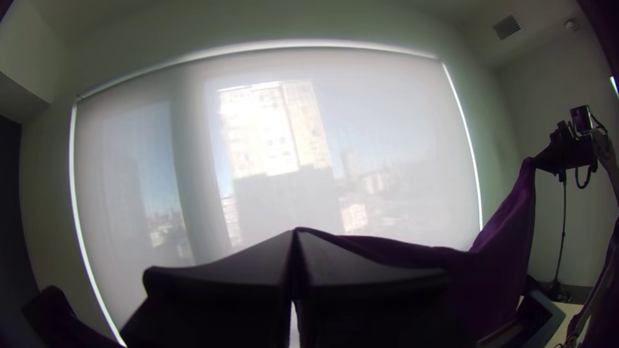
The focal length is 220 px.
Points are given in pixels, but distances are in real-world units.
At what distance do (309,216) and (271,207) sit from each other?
4.91 inches

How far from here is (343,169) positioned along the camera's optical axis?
746mm

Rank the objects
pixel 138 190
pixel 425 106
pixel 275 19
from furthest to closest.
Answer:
pixel 425 106 → pixel 275 19 → pixel 138 190

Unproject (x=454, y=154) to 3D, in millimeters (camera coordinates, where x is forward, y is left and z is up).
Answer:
(891, -794, 119)

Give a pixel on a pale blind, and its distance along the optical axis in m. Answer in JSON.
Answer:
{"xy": [387, 147], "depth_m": 0.794}

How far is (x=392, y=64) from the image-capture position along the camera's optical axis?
0.839m

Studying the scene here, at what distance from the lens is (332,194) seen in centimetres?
73.2

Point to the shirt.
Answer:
(503, 263)

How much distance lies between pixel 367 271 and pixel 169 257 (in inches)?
29.00

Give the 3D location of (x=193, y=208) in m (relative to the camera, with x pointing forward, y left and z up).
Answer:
(0.638, 0.311, -0.094)

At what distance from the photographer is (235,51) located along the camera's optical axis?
69.0 cm

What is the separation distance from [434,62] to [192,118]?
122.1 centimetres

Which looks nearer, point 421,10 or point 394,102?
point 394,102

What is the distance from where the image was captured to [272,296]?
0.121 feet

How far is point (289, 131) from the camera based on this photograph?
0.716 metres

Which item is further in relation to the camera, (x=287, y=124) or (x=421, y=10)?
(x=421, y=10)

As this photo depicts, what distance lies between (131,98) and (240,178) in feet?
1.685

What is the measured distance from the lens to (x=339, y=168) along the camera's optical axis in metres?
0.744

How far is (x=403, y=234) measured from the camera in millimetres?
789
